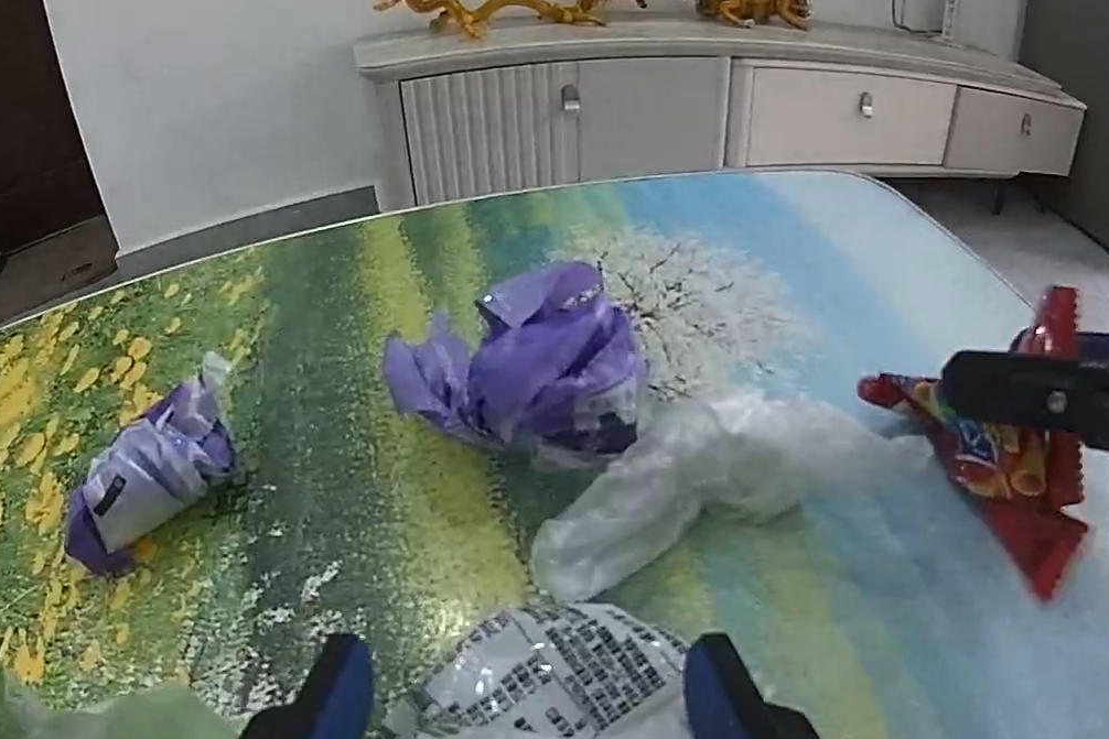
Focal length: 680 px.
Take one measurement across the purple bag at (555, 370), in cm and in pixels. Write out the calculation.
Physical size ≈ 6.0 cm
Edges: (429, 421), (635, 339)
Size in the image = √((635 - 429)² + (421 - 339)²) = 222 px
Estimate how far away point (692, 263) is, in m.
0.28
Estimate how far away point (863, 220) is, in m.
0.32
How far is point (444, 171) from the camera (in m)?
1.04
